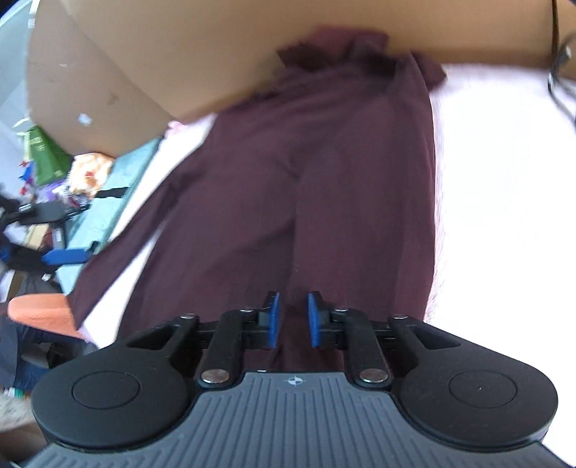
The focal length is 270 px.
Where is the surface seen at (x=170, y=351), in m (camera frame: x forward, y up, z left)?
(0.065, -0.030, 0.034)

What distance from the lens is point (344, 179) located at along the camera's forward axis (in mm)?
202

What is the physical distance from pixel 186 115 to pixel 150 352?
0.540 m

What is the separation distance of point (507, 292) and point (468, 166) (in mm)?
105

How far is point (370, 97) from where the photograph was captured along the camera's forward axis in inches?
10.14

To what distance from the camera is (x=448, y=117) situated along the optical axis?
208mm

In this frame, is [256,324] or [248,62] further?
[248,62]

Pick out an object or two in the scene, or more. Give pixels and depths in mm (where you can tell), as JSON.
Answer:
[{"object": "shirt", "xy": [342, 179], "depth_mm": 203}, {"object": "orange seat", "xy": [39, 309]}]

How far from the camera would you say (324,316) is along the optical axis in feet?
0.338

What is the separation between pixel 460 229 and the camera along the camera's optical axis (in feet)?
0.524

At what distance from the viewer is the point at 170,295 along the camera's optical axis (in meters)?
0.255

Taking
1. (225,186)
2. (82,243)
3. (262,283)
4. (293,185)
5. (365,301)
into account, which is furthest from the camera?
(82,243)

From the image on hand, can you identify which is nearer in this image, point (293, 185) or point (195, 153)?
point (293, 185)

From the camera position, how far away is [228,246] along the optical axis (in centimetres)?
25.7

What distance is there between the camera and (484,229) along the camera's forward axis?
150mm

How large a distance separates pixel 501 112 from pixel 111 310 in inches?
22.25

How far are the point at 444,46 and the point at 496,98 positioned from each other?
120mm

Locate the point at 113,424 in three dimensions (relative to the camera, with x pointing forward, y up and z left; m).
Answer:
(0.036, -0.037, 0.037)
